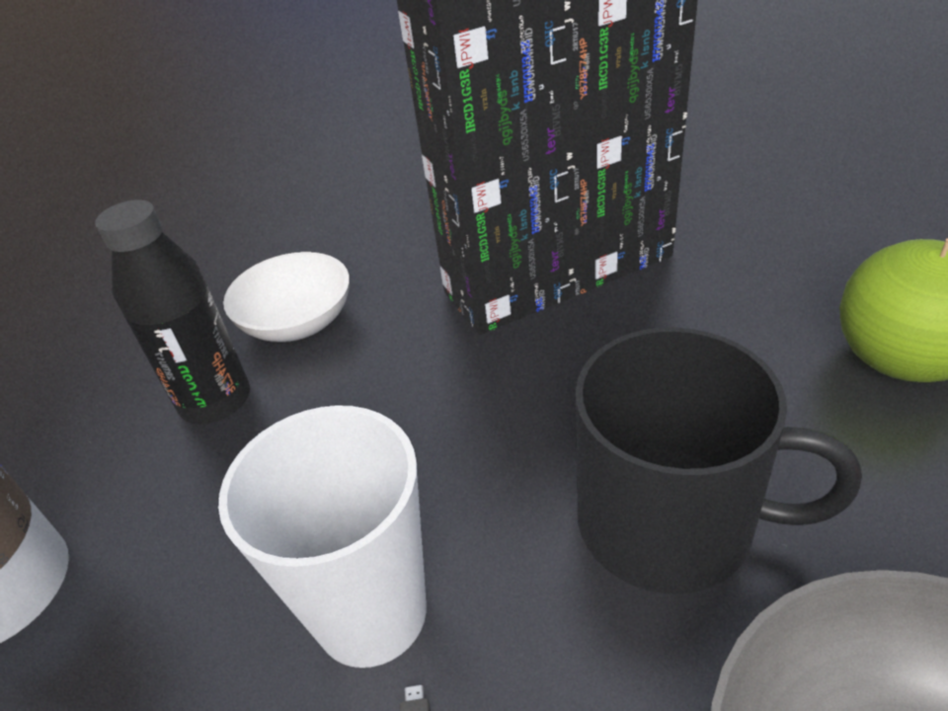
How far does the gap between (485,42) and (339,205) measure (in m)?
0.297

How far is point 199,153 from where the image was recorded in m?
0.752

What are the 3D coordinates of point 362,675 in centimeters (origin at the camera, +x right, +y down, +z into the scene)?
(-5.1, 14.6, 33.4)

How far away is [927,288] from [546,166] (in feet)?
0.710

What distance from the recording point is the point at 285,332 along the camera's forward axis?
485 mm

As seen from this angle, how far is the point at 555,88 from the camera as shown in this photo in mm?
412

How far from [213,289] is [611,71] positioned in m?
0.338

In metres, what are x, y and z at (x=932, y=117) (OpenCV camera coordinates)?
(0.408, -0.212, 0.654)

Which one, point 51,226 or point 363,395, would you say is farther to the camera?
point 51,226

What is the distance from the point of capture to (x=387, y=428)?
30.3 centimetres

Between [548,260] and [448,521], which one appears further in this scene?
[548,260]

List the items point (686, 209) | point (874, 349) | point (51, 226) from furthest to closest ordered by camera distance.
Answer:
1. point (51, 226)
2. point (686, 209)
3. point (874, 349)

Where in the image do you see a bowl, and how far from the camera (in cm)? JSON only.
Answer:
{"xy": [287, 296], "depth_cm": 54.6}

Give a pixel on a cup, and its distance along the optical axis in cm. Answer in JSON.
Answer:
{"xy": [327, 509], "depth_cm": 34.3}

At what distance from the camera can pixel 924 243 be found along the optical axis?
1.327 feet

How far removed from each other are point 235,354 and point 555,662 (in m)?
0.269

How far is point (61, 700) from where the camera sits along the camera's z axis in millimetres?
340

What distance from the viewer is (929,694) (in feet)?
0.970

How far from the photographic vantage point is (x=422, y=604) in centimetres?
33.8
